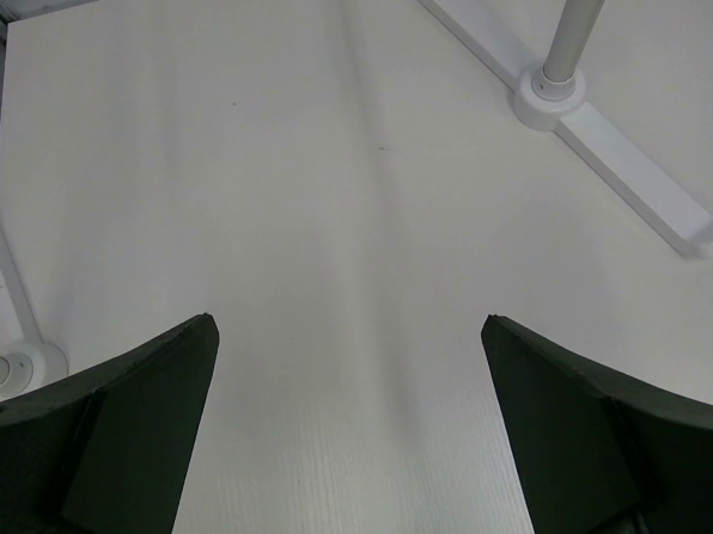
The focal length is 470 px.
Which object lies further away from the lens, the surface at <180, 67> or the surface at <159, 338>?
surface at <180, 67>
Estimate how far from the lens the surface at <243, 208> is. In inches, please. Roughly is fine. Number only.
17
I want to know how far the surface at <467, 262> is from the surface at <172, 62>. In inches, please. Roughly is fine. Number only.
15
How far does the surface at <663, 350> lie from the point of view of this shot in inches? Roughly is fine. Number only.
14
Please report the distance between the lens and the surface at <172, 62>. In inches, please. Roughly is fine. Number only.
19
